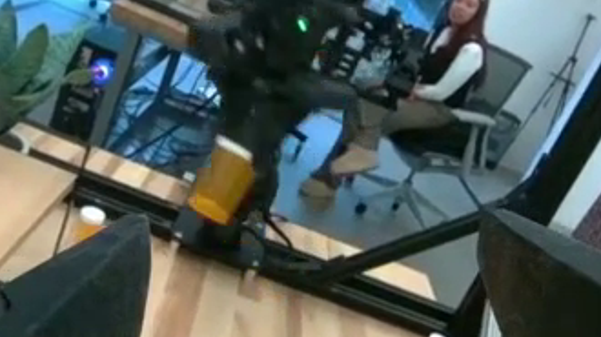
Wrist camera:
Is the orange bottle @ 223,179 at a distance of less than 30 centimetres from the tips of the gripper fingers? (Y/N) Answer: N
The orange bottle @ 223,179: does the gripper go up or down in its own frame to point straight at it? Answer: down
